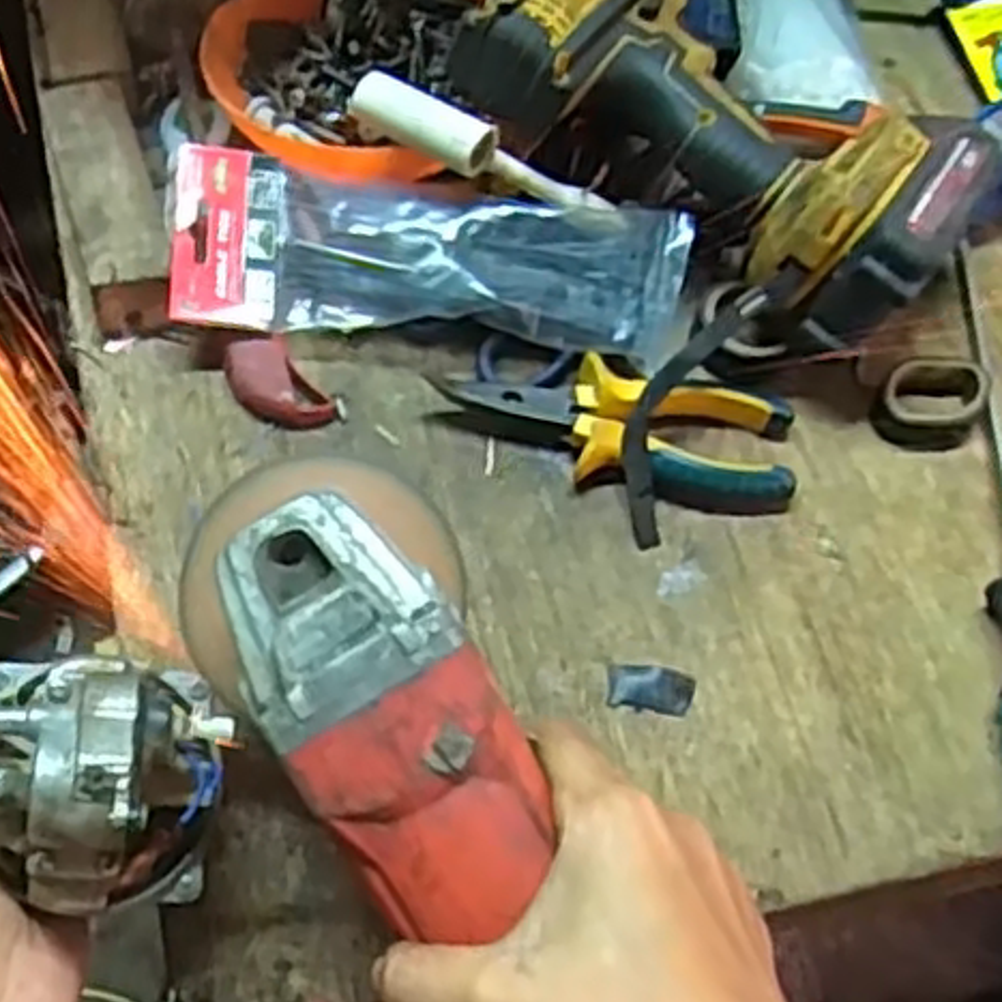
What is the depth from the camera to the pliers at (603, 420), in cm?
54.2
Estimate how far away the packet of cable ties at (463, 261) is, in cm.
55.2
